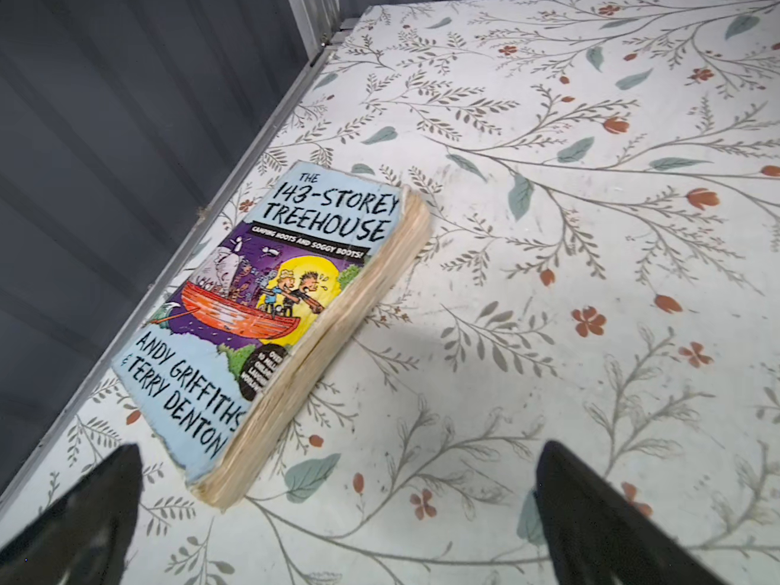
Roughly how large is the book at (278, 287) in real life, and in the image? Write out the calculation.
True span ≈ 19.7 cm
Edges: (164, 444), (360, 176)
Apparent span = √((360 − 164)² + (444 − 176)²) = 332 px
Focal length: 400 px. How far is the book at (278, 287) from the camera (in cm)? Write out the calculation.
Distance from the camera = focal length × true span / apparent span = 400 × 19.7 / 332 = 23.7 cm
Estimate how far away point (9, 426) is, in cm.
31.0
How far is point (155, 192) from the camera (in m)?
0.386
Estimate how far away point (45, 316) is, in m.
0.319
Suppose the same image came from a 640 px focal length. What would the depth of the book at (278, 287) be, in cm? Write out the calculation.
Distance from the camera = focal length × true span / apparent span = 640 × 19.7 / 332 = 38.0 cm
